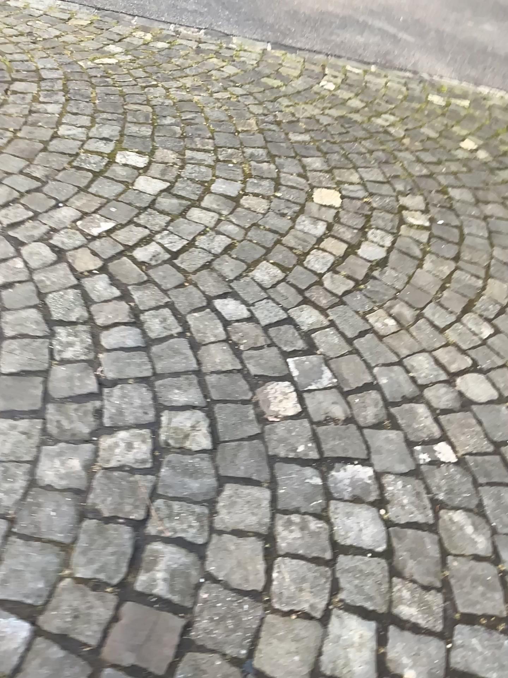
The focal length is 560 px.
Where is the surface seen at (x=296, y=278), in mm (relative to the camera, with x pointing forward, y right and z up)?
(1576, 121, 151)

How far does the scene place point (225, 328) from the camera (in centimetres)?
137

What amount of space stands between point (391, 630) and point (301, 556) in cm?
18

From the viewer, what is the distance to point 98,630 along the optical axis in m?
0.85

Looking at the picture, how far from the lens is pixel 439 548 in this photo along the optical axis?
3.45 ft

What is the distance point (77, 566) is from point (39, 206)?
104 centimetres

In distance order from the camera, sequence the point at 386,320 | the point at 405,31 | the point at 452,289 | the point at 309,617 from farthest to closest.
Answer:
the point at 405,31 > the point at 452,289 > the point at 386,320 > the point at 309,617

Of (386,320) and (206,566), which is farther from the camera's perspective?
(386,320)

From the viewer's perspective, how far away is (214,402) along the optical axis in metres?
1.21

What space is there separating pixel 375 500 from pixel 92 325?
73cm

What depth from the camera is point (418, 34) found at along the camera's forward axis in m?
3.56

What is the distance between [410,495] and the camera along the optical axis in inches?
44.4

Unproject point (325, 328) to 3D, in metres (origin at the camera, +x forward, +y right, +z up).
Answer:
(1.44, 0.19, 0.01)

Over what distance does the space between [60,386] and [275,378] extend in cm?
47

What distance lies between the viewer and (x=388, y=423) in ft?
4.14

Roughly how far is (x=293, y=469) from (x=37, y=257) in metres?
0.83

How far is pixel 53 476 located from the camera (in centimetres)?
102

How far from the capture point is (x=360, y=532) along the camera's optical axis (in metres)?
1.04

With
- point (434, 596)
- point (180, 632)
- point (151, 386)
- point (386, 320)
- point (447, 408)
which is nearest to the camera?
point (180, 632)

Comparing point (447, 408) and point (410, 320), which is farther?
point (410, 320)

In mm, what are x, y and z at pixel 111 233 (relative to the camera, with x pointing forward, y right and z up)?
(1549, -392, 272)

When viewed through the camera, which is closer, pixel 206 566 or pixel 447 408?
pixel 206 566

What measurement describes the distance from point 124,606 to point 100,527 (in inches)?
5.5
